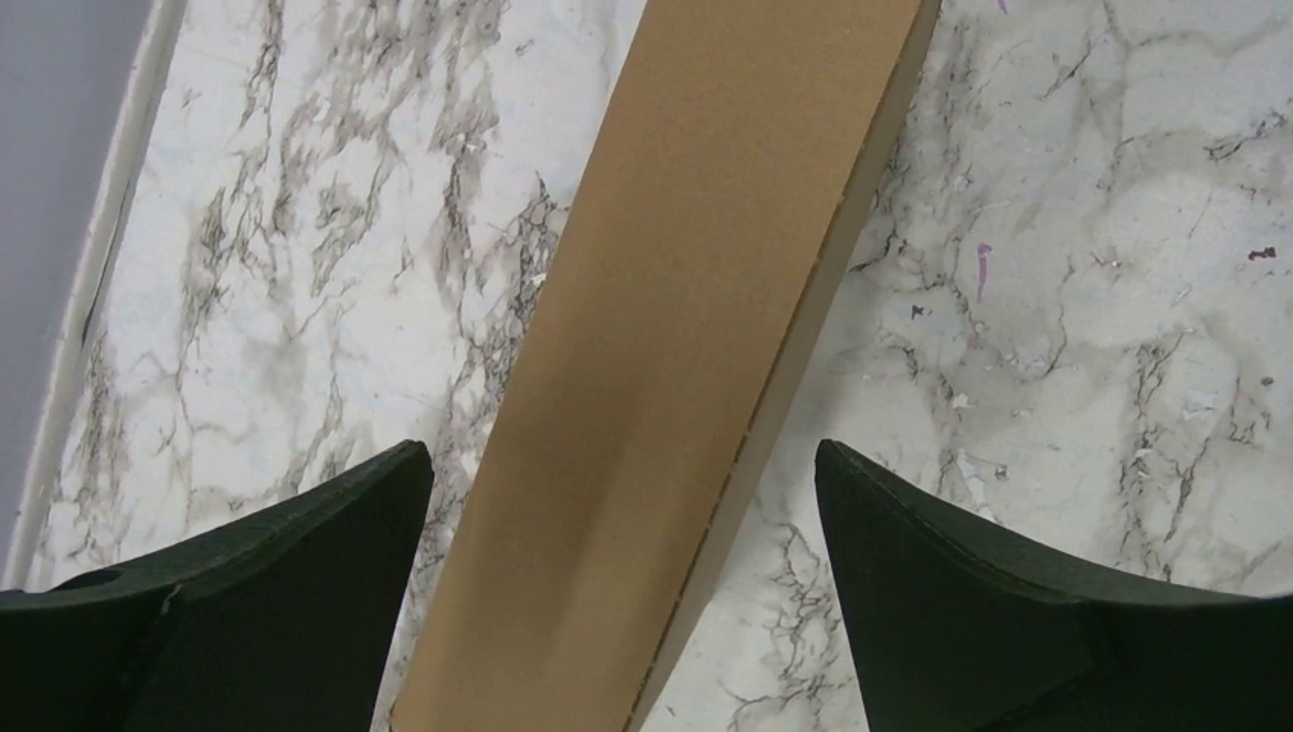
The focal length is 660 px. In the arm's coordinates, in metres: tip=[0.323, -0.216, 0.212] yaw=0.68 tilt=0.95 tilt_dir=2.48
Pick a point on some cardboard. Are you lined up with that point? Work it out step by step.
Cardboard: pixel (622, 487)
Going straight down, the gripper lands at: (631, 454)
Gap right in the picture ≈ -0.003 m
Gap up in the picture ≈ -0.008 m
Picture right, in the arm's axes = (cos(yaw), sin(yaw)) = (cos(0.68), sin(0.68)) = (0.778, 0.629)
Picture up, in the arm's axes = (-sin(yaw), cos(yaw)) = (-0.629, 0.778)
Move = gap right × picture right + gap up × picture up = -0.003 × (0.778, 0.629) + (-0.008) × (-0.629, 0.778) = (0.003, -0.008) m
New position = tip + move = (0.323, -0.216) + (0.003, -0.008) = (0.326, -0.224) m
Distance to move = √(0.003² + (-0.008)²) = 0.009 m
Lined up (within 0.02 m)? 0.009 < 0.02, so yes
